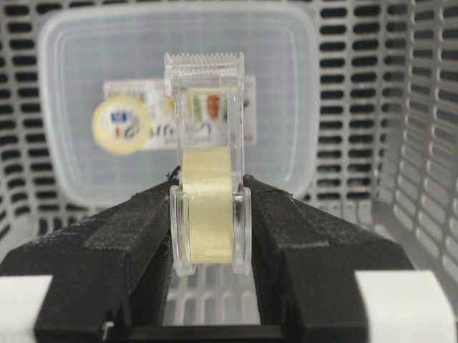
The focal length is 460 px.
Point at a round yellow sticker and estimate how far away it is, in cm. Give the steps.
Pixel: (122, 118)
Endpoints: (92, 125), (149, 125)
Span in the image = 149 - 92 = 57 px
Real span ≈ 4.2 cm
Depth = focal length * real span / span in the image = 460 * 4.2 / 57 = 33.9 cm
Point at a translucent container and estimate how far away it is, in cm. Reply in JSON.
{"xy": [91, 48], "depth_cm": 34.2}
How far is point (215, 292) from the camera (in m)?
0.366
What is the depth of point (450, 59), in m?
0.335
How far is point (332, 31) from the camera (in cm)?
39.9
